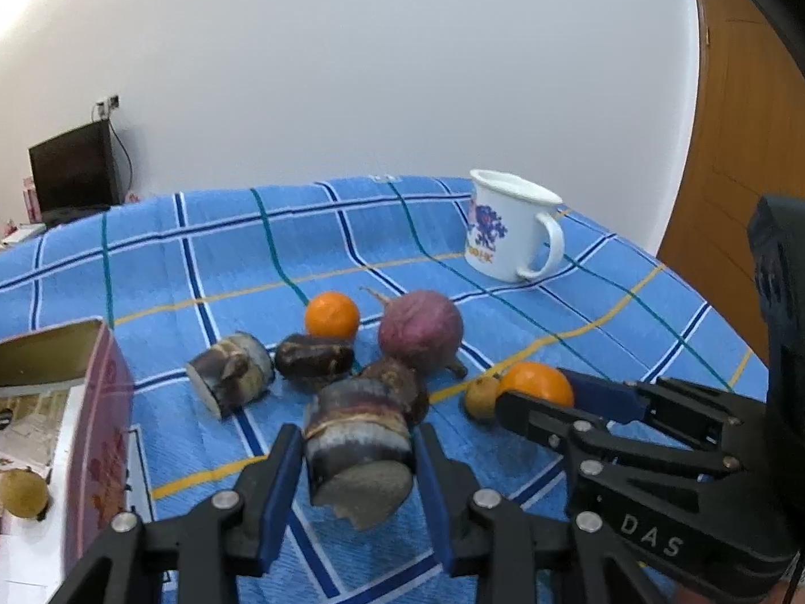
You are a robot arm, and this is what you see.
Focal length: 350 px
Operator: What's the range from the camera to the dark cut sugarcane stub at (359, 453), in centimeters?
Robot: 10.2 cm
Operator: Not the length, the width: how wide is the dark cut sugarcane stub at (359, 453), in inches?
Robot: 1.3 in
